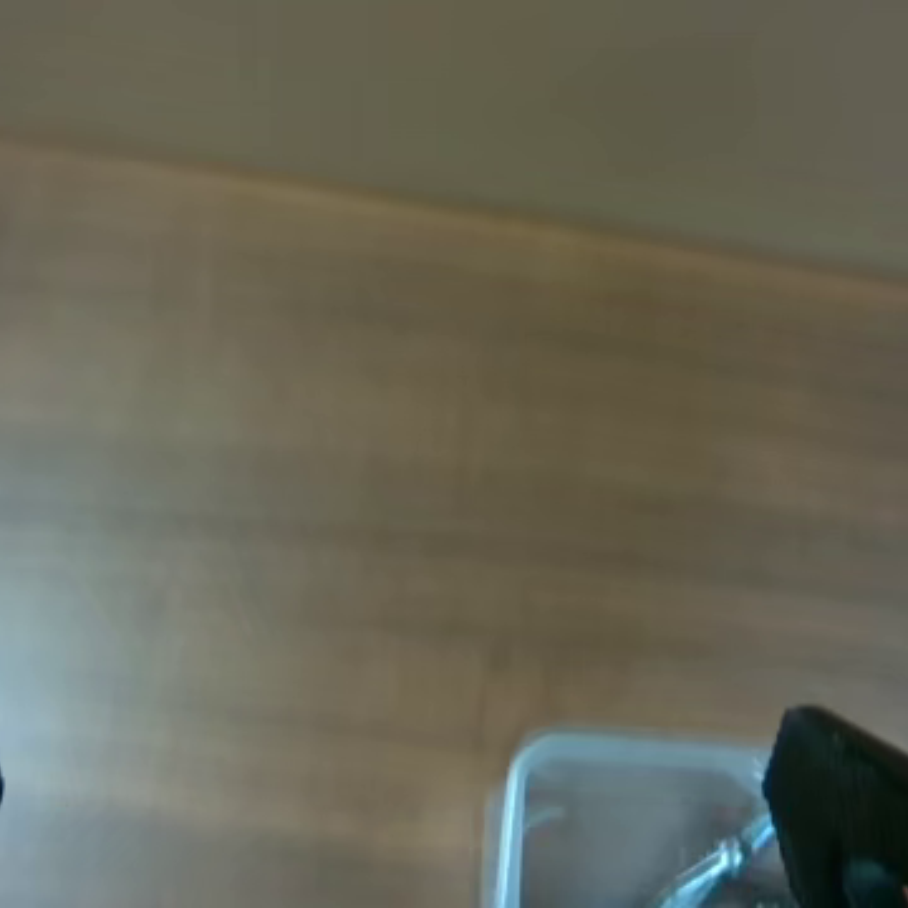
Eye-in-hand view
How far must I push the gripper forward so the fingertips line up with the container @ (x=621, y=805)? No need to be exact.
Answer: 20 centimeters
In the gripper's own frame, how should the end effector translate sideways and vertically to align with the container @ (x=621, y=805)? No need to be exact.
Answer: Right by 11 centimeters, down by 24 centimeters
